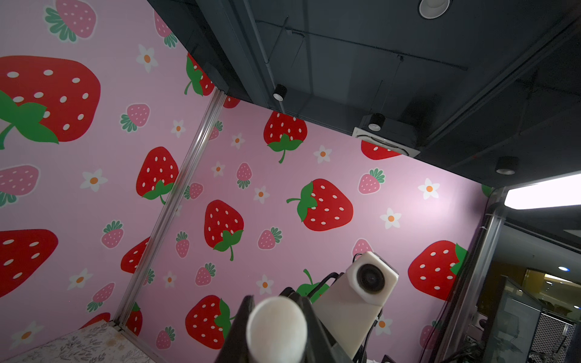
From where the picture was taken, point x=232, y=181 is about 0.776 meters away.
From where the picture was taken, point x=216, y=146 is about 0.815 meters away.
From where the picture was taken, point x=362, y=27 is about 2.195 meters away.
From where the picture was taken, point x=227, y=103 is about 0.837 meters away.
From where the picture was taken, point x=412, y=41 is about 2.069 meters away.
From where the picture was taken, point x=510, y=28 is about 1.634 meters away.
